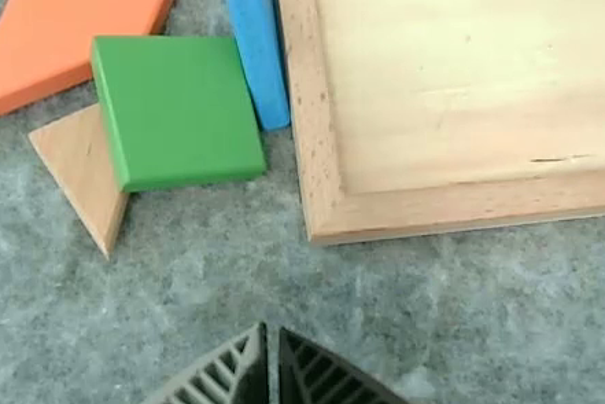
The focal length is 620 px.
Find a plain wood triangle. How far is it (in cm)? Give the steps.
Position in the image: (85, 175)
Edge pixels: (62, 118), (115, 239)
Apparent size = sqrt((115 - 62)^2 + (239 - 118)^2) = 132 px
True size ≈ 3.3 cm
Depth = focal length * true size / apparent size = 620 * 3.3 / 132 = 15.5 cm
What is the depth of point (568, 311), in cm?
16.1
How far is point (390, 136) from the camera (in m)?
0.165
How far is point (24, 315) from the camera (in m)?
0.149
